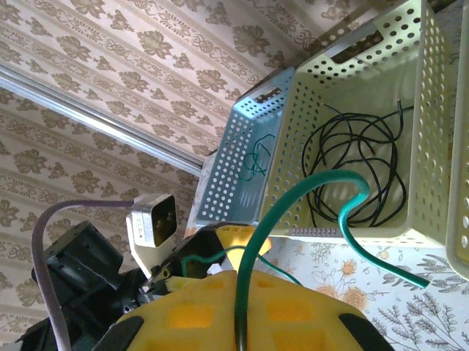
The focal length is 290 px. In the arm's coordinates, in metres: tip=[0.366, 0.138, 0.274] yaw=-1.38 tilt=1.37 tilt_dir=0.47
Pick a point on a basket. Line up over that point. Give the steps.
Basket: at (404, 67)
Going straight down, the gripper lands: right of the image
Error right in the image ≈ 0.078 m (as if seen from straight overhead; perspective puts the point's pixel left of the landing spot)
Error up in the image ≈ 0.345 m
Image right, in the arm's axes = (cos(yaw), sin(yaw)) = (cos(-1.38), sin(-1.38)) = (0.190, -0.982)
Image up, in the arm's axes = (-sin(yaw), cos(yaw)) = (0.982, 0.190)
Move = error right × image right + error up × image up = 0.078 × (0.190, -0.982) + 0.345 × (0.982, 0.190) = (0.354, -0.011) m
Target = tip + move = (0.366, 0.138) + (0.354, -0.011) = (0.720, 0.127) m
Length of the move = √(0.354² + (-0.011)²) = 0.354 m
Already lined up (within 0.02 m)? 0.354 ≥ 0.02, so no
